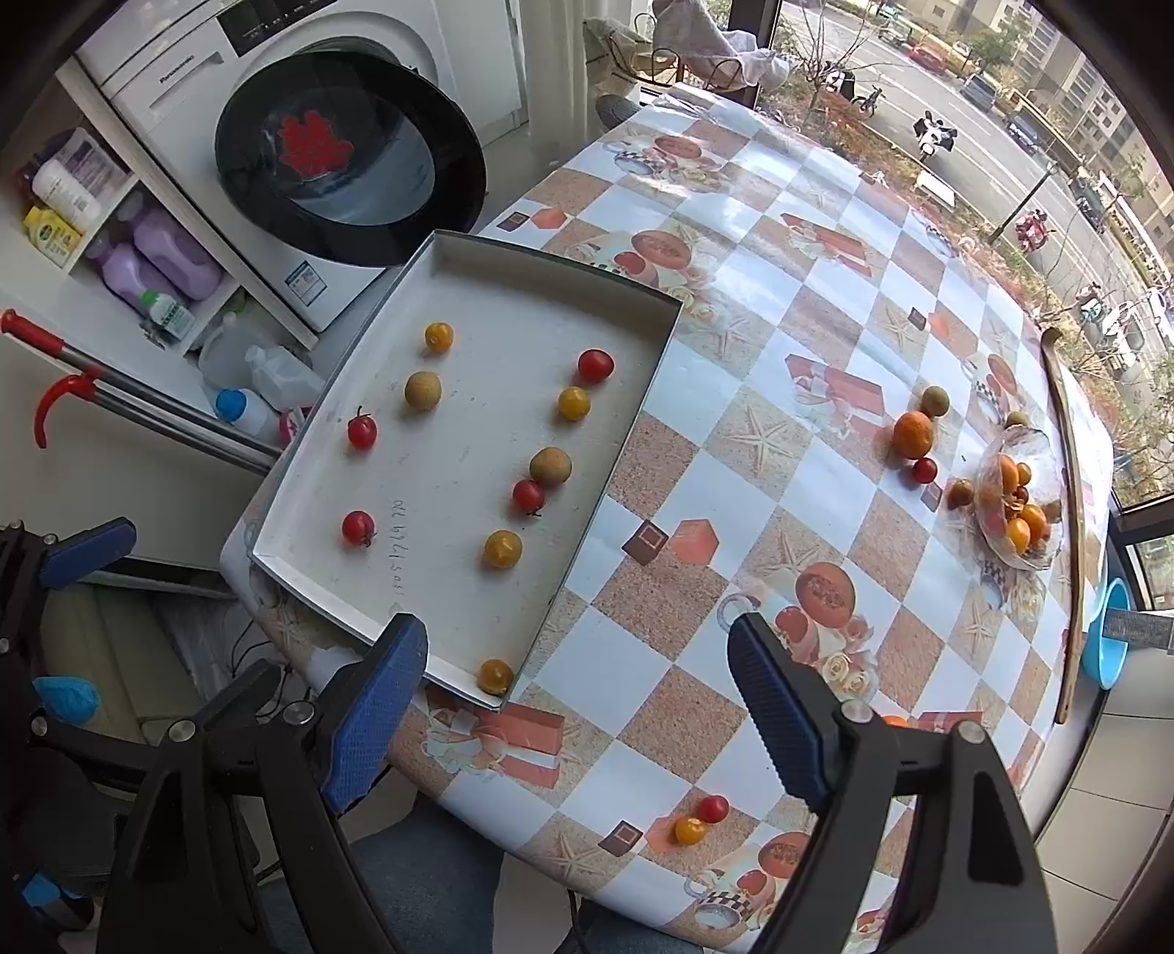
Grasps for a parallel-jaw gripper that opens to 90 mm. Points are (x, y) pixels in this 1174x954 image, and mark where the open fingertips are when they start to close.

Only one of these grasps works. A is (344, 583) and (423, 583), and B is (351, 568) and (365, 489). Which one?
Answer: B

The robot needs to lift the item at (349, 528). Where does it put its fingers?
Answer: [[357, 559], [373, 500]]

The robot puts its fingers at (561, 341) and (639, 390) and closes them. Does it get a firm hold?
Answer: Yes

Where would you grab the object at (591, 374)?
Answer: [[568, 343], [624, 397]]

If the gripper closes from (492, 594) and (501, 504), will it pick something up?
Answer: Yes

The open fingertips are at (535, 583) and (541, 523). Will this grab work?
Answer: No

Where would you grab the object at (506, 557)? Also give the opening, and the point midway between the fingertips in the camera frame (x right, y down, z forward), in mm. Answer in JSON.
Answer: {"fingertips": [[473, 550], [540, 550]], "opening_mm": 43, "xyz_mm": [-44, 31, 282]}

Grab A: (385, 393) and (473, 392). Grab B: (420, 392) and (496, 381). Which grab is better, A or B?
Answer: A

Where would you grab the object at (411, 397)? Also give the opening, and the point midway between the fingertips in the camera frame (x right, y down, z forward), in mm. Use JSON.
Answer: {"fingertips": [[401, 417], [453, 374]], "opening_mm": 48, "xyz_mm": [-106, -75, 304]}

